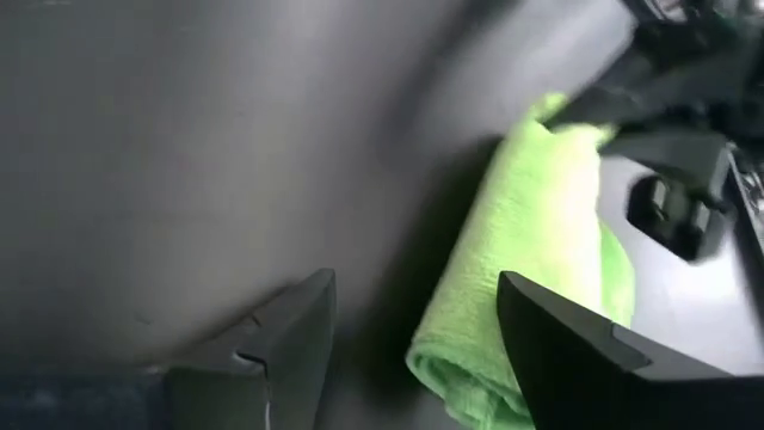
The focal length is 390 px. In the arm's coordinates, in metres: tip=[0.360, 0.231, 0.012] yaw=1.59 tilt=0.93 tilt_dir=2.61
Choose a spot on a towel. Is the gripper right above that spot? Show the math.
Towel: at (531, 239)
Spot straight below the gripper: (366, 297)
Offset right in the picture ≈ 0.040 m
Offset up in the picture ≈ 0.018 m
Picture right, in the arm's axes = (cos(yaw), sin(yaw)) = (cos(1.59), sin(1.59)) = (-0.019, 1.000)
Picture up, in the arm's axes = (-sin(yaw), cos(yaw)) = (-1.000, -0.019)
Move = offset right × picture right + offset up × picture up = 0.040 × (-0.019, 1.000) + 0.018 × (-1.000, -0.019) = (-0.019, 0.040) m
Target = tip + move = (0.360, 0.231) + (-0.019, 0.040) = (0.341, 0.271) m
Length of the move = √((-0.019)² + 0.040²) = 0.044 m
Lined up (within 0.02 m)? 0.044 ≥ 0.02, so no
